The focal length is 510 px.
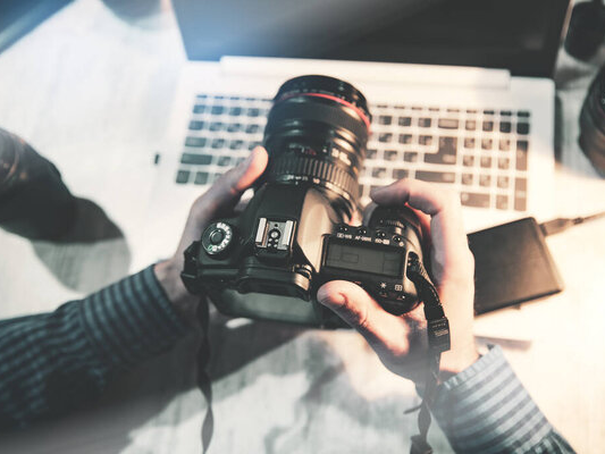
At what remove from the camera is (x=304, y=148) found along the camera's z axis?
0.50 metres

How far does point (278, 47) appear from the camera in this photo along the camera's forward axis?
0.63m

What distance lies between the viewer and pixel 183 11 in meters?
0.60

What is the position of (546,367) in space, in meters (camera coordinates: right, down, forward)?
(0.25, 0.15, 0.52)

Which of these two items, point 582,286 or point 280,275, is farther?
point 582,286

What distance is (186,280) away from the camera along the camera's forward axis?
441mm

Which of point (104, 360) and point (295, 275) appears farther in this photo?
point (104, 360)

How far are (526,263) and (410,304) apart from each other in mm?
180

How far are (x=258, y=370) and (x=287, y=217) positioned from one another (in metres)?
0.23

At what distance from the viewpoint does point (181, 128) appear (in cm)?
62

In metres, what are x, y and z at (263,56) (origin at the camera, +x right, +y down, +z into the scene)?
(-0.05, -0.22, 0.65)

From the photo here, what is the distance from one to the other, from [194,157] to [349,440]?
36 centimetres

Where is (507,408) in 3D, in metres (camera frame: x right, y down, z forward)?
(0.20, 0.17, 0.48)

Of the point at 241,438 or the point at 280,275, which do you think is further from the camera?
the point at 241,438

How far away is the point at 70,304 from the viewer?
577mm

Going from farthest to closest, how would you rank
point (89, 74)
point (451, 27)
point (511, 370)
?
1. point (89, 74)
2. point (451, 27)
3. point (511, 370)

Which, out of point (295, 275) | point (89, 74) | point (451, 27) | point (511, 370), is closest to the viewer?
point (295, 275)

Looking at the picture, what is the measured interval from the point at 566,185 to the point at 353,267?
0.32m

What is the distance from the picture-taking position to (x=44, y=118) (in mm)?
707

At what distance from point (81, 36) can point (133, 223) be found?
318 millimetres

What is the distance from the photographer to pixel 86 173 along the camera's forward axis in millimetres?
668

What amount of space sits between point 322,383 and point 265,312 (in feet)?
0.33

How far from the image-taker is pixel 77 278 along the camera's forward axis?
62 centimetres
